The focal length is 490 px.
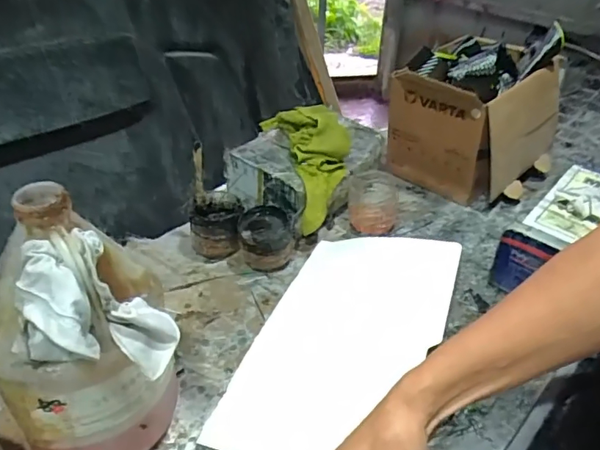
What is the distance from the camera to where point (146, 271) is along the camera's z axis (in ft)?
1.529

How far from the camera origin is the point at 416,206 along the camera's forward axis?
34.55 inches

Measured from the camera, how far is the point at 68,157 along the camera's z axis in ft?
4.576

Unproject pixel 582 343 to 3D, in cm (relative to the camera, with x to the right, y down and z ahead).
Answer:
(20.5, 8.5, 35.0)

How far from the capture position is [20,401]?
16.25 inches

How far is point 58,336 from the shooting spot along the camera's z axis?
351mm

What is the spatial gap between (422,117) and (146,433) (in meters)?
0.643

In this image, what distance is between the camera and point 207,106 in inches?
62.65

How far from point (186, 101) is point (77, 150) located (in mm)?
354

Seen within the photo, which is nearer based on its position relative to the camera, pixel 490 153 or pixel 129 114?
pixel 490 153

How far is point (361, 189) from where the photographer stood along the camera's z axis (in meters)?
0.810

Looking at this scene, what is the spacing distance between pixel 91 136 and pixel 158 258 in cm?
78.7

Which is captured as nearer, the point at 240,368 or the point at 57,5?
the point at 240,368

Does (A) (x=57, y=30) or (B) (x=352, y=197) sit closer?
(B) (x=352, y=197)

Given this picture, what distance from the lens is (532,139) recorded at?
0.869 meters

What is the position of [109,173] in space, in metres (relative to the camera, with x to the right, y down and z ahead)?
(-0.566, -0.155, 1.489)

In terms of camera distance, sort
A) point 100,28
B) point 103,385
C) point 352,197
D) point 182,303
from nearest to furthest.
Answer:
point 103,385, point 182,303, point 352,197, point 100,28

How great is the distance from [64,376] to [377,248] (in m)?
0.451

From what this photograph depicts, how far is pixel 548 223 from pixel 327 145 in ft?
1.089

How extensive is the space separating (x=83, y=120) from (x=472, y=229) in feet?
3.408

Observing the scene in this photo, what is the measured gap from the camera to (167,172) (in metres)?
1.596

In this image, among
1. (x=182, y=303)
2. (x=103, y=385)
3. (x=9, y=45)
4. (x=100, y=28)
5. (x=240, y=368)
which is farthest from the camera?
(x=100, y=28)

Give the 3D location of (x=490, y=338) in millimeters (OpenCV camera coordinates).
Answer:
(142, 84, 361)
